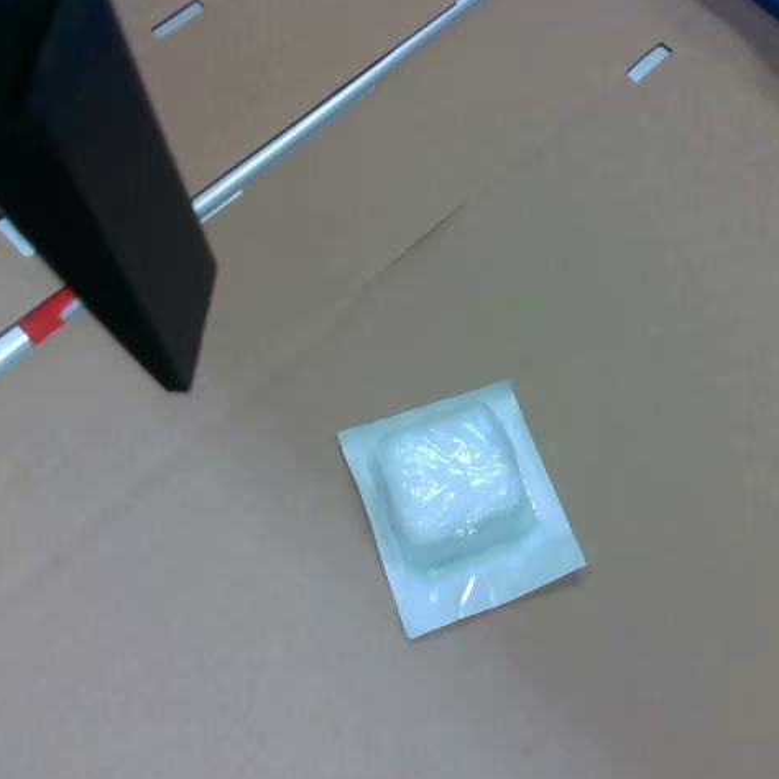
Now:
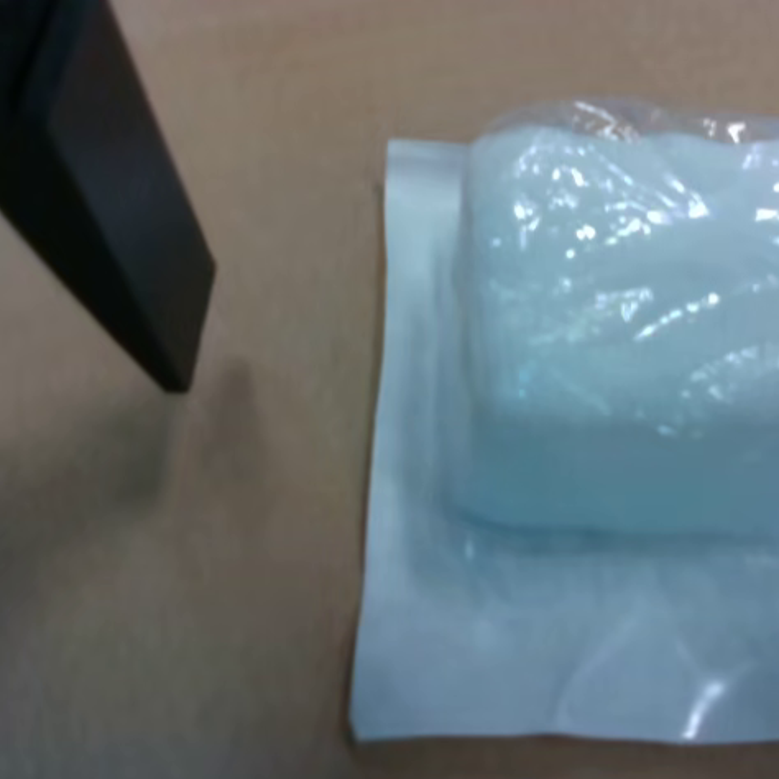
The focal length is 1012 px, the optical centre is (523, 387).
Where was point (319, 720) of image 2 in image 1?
[396, 637]
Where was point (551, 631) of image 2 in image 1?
[450, 590]
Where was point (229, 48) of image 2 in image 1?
[258, 405]
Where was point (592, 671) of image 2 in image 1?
[464, 597]
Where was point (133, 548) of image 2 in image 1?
[324, 610]
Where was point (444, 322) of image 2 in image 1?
[384, 501]
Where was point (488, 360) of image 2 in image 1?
[409, 534]
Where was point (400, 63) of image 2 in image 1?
[323, 384]
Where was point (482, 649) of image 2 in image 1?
[432, 602]
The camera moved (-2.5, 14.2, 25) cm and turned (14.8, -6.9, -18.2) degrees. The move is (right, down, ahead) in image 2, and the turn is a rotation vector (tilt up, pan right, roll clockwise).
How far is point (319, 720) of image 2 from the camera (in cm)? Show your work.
In image 1: (396, 637)
Lens distortion: small
With the camera's turn undone = (396, 637) rotated by (-14.8, 6.9, 18.2) degrees = (389, 891)
Disparity in y = 891 - 720 = 171 px
Pixels from centre = 891 - 387 = 504 px
Depth = (focal length * move down - pixels from centre * move ahead) / disparity = (1012 * 14.2 - 504 * 25) / 171 = (14370.4 - 12600) / 171 = 1770.4 / 171 = 10.4 cm
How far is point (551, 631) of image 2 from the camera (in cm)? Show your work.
In image 1: (450, 590)
Lens distortion: small
With the camera's turn undone = (450, 590) rotated by (-14.8, 6.9, 18.2) degrees = (461, 860)
Disparity in y = 860 - 631 = 229 px
Pixels from centre = 860 - 387 = 473 px
Depth = (focal length * move down - pixels from centre * move ahead) / disparity = (1012 * 14.2 - 473 * 25) / 229 = (14370.4 - 11825) / 229 = 2545.4 / 229 = 11.1 cm
